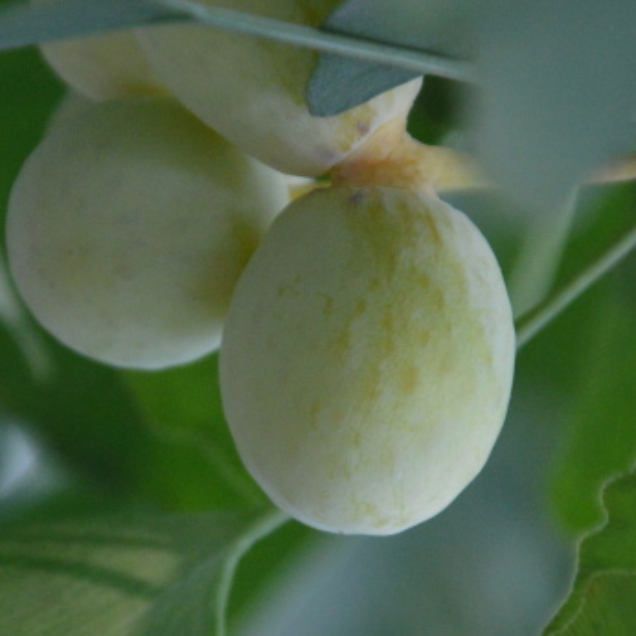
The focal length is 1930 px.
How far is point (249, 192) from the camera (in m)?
0.15
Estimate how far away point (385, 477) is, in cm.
14.0
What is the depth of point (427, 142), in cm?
15.2
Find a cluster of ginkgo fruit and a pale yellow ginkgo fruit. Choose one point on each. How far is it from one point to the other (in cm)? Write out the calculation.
Cluster of ginkgo fruit: at (256, 204), depth ≈ 15.2 cm
Pale yellow ginkgo fruit: at (368, 359), depth ≈ 13.7 cm
Gap in the image plane ≈ 1.5 cm
Depth gap = 15.2 - 13.7 = 1.5 cm
Distance = sqrt(gap in the image plane^2 + depth gap^2) = sqrt(1.5^2 + 1.5^2) = 2.1 cm
